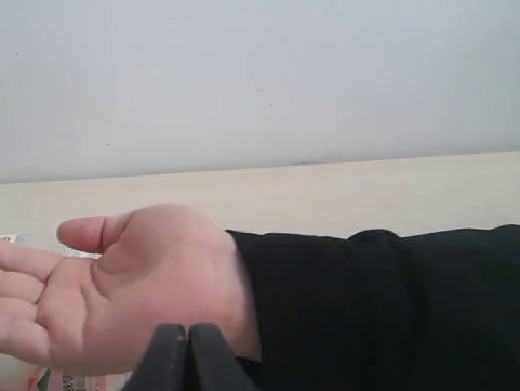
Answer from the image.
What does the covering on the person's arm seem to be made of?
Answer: Dark fabric
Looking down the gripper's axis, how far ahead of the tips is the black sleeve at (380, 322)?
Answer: 7.9 cm
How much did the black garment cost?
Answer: The photo can't show what the garment cost.
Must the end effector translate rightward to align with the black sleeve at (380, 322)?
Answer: yes
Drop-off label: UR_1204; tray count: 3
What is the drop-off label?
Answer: UR_1204
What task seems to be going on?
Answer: Possibly a handover to or from an open hand
